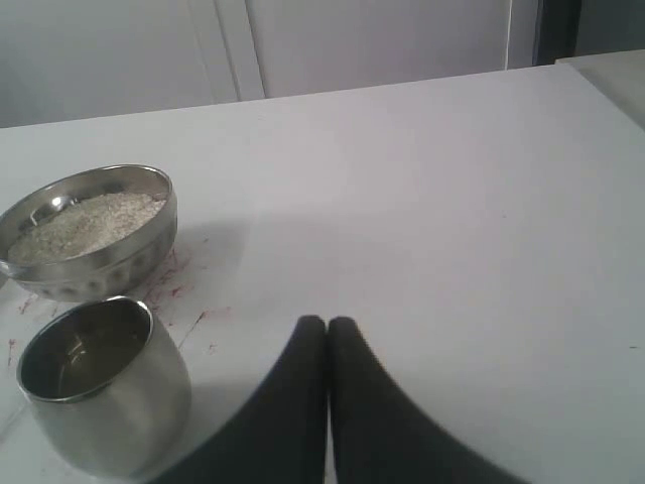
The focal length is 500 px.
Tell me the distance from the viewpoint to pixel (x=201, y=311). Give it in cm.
approximately 37.0 centimetres
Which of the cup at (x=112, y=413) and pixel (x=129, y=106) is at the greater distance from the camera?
pixel (x=129, y=106)
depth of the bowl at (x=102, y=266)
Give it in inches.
approximately 13.7 inches
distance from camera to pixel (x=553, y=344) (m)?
approximately 0.311 metres
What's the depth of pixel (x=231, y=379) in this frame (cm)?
approximately 31.5 centimetres
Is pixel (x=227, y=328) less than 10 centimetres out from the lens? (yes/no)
no
